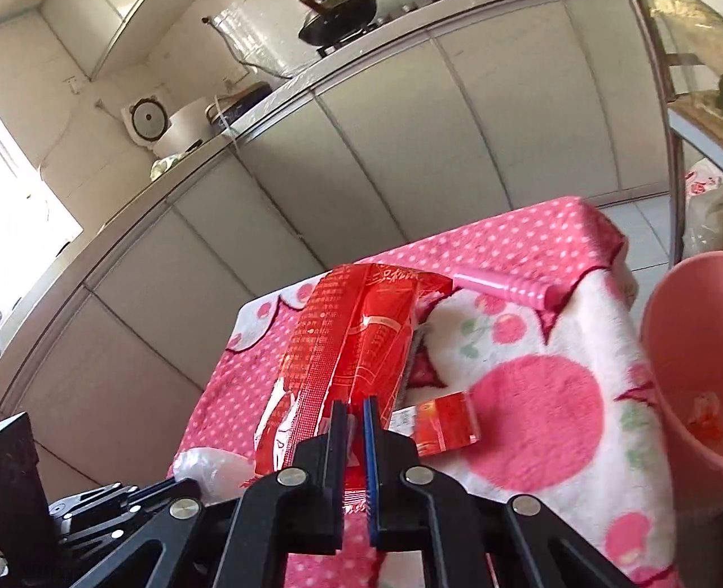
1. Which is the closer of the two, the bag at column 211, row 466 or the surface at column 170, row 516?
The surface at column 170, row 516.
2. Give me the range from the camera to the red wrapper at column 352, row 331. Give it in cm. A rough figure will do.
15 cm.
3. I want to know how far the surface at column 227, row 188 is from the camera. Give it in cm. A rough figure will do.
107 cm.
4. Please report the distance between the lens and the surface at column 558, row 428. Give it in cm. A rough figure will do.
19 cm.
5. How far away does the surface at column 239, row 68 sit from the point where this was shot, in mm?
1383 mm.
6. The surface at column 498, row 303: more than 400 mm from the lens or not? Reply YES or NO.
NO.
